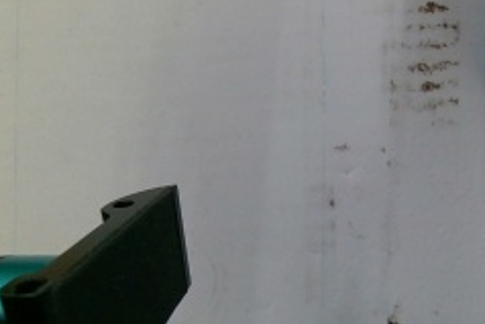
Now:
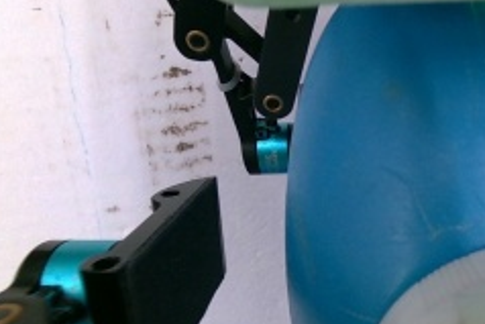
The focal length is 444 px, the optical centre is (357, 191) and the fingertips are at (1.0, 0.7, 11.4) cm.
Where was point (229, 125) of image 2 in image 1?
[480, 67]
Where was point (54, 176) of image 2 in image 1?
[286, 105]
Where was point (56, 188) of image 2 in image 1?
[286, 118]
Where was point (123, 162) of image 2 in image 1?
[362, 96]
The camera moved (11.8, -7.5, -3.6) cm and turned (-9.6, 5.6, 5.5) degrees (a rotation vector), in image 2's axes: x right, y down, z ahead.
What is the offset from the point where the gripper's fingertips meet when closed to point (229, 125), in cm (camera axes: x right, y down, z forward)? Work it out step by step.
Match in image 1: (480, 67)
Lens distortion: small
Corrected for the turn = (480, 67) rotated by (9.6, -5.6, -5.5) degrees = (424, -24)
Shift in x = 424 - 229 = 195 px
Pixels from centre = 424 - 357 = 67 px
Depth = (focal length * move right - pixels from centre * move ahead) / shift = (444 * 11.8 - 67 * (-3.6)) / 195 = (5239.2 - (-241.2)) / 195 = 5480.4 / 195 = 28.1 cm
Right of the camera = (x - centre x) * depth / focal length = (229 - 357) * 28.1 / 444 = -8.1 cm
Down from the camera = (y - centre y) * depth / focal length = (125 - 191) * 28.1 / 444 = -4.2 cm
Offset = (right, down, depth) - fingertips = (-8.1, -4.2, 28.1) - (1.0, 0.7, 11.4) = (-9.1, -4.9, 16.7) cm
Is that point where the fingertips would close? no
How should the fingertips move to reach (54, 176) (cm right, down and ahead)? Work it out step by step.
Match in image 1: (286, 105)
Lens distortion: small
Corrected for the turn = (286, 105) rotated by (9.6, -5.6, -5.5) degrees = (224, 32)
Shift in x = 224 - 54 = 170 px
Pixels from centre = 224 - 357 = -133 px
Depth = (focal length * move right - pixels from centre * move ahead) / shift = (444 * 11.8 - (-133) * (-3.6)) / 170 = (5239.2 - 478.8) / 170 = 4760.4 / 170 = 28.0 cm
Right of the camera ~ -19.3 cm
Down from the camera ~ -1.0 cm
Offset = (right, down, depth) - fingertips = (-19.3, -1.0, 28.0) - (1.0, 0.7, 11.4) = (-20.3, -1.7, 16.6) cm
Is that point where the fingertips would close? no
